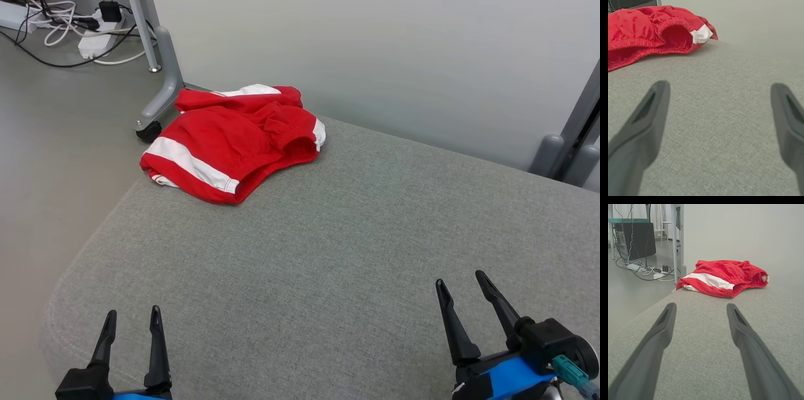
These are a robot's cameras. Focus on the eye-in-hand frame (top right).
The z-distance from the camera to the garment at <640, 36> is 445mm.
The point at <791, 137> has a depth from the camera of 81mm.
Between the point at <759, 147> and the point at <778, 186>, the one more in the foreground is the point at <778, 186>.
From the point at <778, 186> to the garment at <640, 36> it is 342mm.
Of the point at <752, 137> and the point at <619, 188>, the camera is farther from the point at <752, 137>.
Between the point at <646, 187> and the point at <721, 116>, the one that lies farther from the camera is the point at <721, 116>.
